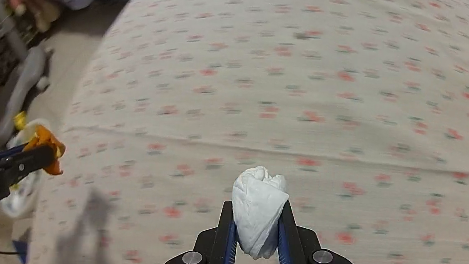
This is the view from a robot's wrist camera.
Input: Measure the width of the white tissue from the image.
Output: 2.0 centimetres
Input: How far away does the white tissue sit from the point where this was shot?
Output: 10.5 centimetres
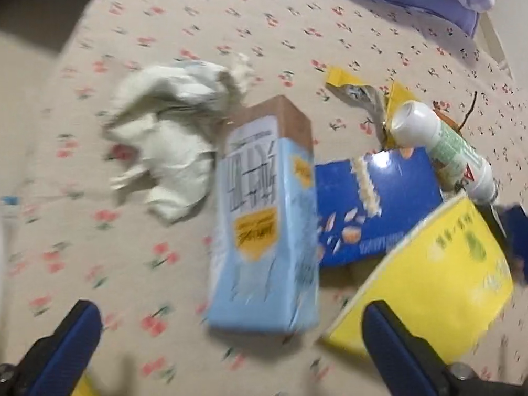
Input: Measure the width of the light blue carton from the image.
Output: 4.9 centimetres
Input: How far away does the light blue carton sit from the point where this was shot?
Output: 14.1 centimetres
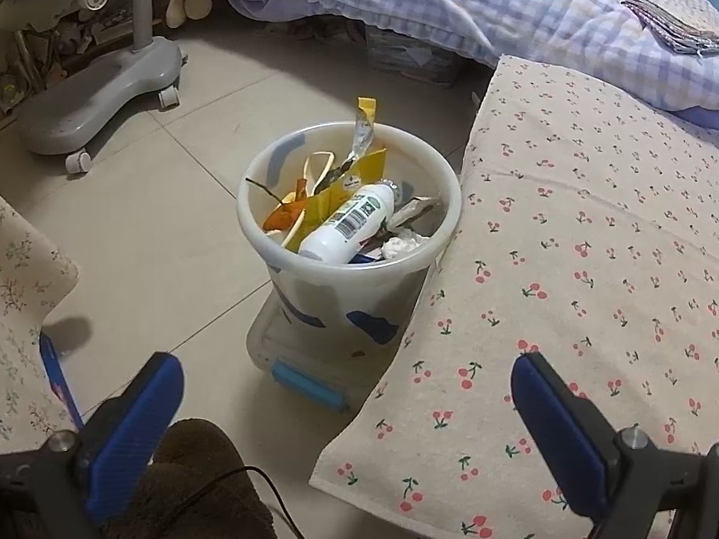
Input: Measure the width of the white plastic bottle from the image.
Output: 3.3 centimetres
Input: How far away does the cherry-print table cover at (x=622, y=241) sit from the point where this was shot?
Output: 27.2 centimetres
